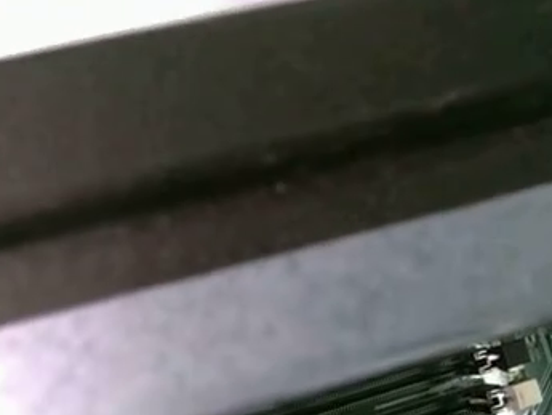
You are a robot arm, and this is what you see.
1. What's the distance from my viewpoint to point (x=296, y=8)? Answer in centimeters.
About 3.2 cm.
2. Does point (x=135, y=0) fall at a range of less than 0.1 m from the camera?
No.
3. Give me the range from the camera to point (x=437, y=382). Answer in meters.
About 0.173 m.
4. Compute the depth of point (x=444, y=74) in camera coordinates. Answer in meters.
About 0.032 m.
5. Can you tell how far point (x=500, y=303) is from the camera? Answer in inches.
About 1.2 in.
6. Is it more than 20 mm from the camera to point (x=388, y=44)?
Yes.
